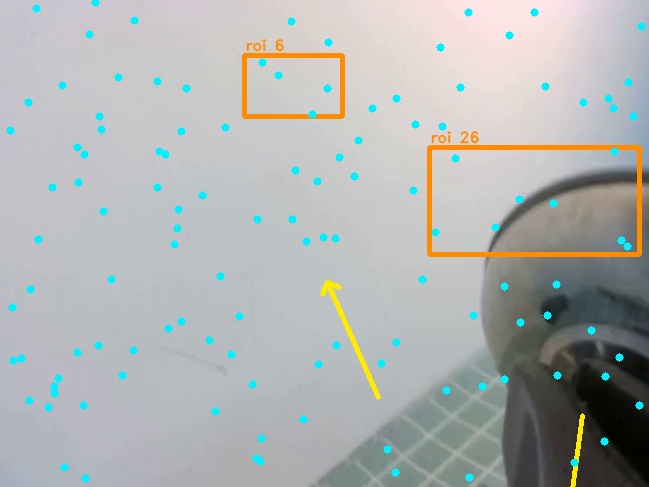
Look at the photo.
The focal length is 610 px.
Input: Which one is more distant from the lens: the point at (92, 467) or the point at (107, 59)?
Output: point at (92, 467)
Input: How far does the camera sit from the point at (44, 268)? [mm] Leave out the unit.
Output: 412
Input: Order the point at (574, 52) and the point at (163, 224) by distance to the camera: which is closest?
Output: point at (163, 224)
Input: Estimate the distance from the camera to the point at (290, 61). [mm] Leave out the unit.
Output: 509
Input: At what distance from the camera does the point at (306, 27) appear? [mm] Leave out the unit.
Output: 512
